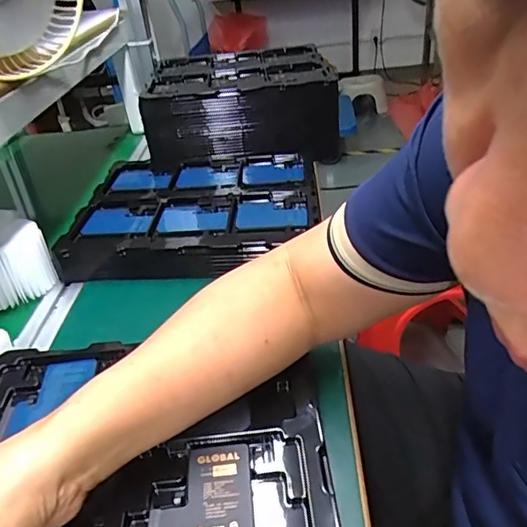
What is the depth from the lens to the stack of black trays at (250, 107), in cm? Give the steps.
Opposite edges: (139, 112), (338, 102)
Real span across the line of sight ≈ 35.8 cm
Apparent span = √((338 - 139)² + (112 - 102)²) = 199 px
Focal length ≈ 500 px
Distance = focal length · real span / apparent span = 500 · 35.8 / 199 = 89.9 cm
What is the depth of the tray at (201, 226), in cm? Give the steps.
Opposite edges: (62, 236), (317, 221)
Real span across the line of sight ≈ 35.8 cm
Apparent span = √((317 - 62)² + (236 - 221)²) = 255 px
Distance = focal length · real span / apparent span = 500 · 35.8 / 255 = 70.2 cm
